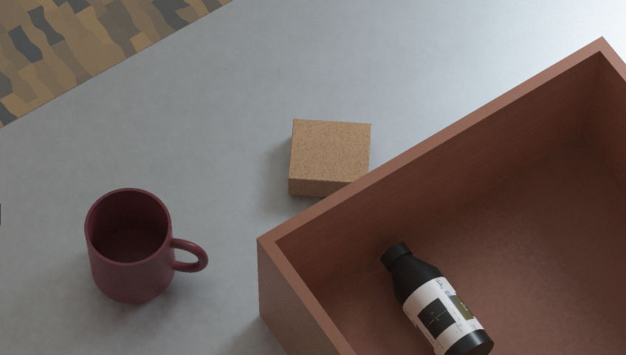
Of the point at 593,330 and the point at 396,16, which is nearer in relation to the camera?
the point at 593,330

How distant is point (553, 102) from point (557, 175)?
116mm

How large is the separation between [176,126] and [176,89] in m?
0.04

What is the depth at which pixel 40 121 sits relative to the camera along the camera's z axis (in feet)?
8.08

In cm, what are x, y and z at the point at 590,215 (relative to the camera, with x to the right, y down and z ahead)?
(28.1, 3.8, 241.0)

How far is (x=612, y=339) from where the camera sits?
2.35 meters

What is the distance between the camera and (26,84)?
354.7 cm

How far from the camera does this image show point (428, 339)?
7.583 ft

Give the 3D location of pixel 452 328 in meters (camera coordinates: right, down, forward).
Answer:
(0.135, 0.146, 2.294)

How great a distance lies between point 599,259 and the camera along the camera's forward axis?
2.39 m

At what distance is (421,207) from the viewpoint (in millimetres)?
2354

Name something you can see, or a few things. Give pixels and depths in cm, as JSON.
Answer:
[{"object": "bottle", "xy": [434, 305], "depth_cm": 230.6}, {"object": "box", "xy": [327, 156], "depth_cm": 240.4}]

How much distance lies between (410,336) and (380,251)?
9.4 centimetres

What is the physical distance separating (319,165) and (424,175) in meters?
0.15

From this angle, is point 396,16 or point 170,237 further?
point 396,16

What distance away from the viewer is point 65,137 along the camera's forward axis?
2453mm

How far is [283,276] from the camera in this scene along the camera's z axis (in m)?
2.19
